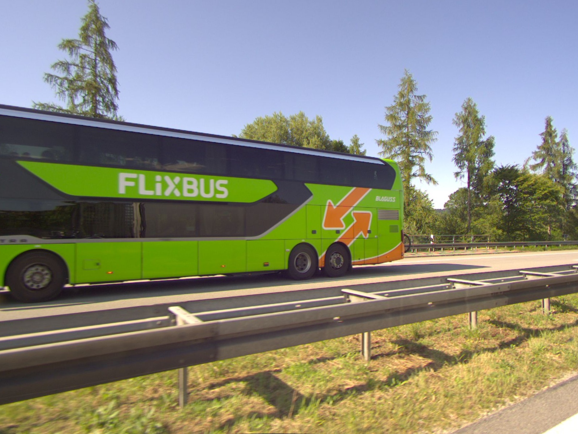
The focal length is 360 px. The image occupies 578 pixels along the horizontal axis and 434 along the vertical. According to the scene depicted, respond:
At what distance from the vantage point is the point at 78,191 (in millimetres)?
7649

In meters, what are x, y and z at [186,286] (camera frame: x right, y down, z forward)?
(-2.57, 1.68, 8.79)

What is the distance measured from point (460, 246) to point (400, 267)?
53.3ft

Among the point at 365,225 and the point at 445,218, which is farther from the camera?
the point at 445,218

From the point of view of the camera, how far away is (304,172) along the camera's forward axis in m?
11.0

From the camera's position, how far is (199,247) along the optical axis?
903cm

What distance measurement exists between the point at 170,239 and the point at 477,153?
3192cm

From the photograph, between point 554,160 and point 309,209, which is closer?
point 309,209

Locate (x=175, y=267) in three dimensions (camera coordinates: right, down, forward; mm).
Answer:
(-2822, 1202, 8689)

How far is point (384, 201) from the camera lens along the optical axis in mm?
12794

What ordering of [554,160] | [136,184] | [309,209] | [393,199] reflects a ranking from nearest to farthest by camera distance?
1. [136,184]
2. [309,209]
3. [393,199]
4. [554,160]

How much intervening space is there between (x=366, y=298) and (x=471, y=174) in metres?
34.6

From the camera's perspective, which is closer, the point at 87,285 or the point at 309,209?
the point at 87,285

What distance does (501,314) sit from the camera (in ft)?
18.2

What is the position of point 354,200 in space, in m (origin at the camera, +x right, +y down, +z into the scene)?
(2.20, -0.53, 12.03)

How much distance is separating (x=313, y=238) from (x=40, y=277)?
704 cm

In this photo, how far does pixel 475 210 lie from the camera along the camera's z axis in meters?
33.2

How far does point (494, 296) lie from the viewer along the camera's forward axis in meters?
4.61

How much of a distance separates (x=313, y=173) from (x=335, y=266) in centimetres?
296

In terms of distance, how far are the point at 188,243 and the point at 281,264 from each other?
9.29 ft

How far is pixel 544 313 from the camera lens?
18.6 feet

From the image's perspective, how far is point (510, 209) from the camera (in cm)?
3416

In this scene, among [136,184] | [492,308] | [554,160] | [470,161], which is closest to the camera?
[492,308]
